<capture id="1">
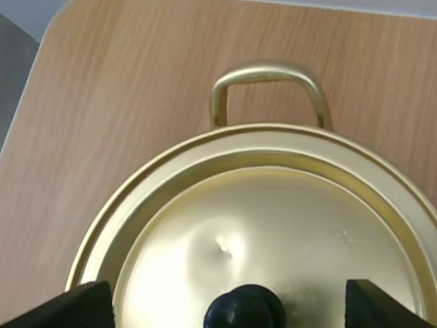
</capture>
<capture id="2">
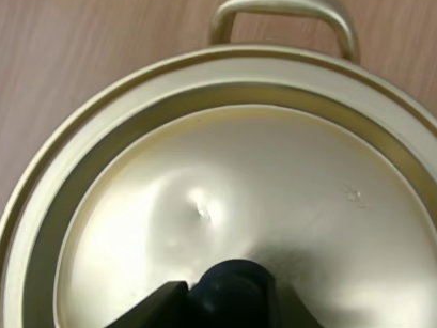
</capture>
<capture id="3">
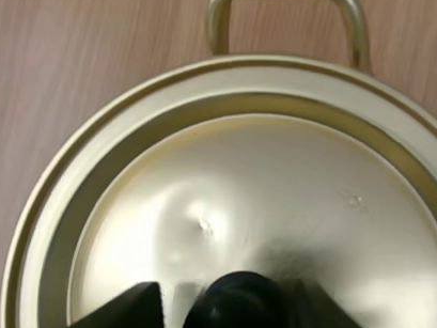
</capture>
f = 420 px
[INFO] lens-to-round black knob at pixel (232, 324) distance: 112 millimetres
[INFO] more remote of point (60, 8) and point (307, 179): point (60, 8)
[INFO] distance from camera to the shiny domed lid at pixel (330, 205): 133 millimetres
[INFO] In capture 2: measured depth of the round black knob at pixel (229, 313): 114 millimetres
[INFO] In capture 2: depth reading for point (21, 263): 151 millimetres
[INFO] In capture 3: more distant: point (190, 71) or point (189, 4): point (189, 4)
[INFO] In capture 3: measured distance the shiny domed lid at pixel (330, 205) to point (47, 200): 99 millimetres
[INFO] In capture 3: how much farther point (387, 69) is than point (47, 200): 44 millimetres
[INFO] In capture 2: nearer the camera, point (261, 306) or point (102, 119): point (261, 306)
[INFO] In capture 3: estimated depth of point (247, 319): 112 millimetres
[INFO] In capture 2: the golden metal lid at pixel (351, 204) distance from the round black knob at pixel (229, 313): 55 millimetres
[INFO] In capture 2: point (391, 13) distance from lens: 215 millimetres
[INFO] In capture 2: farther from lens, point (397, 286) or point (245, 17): point (245, 17)
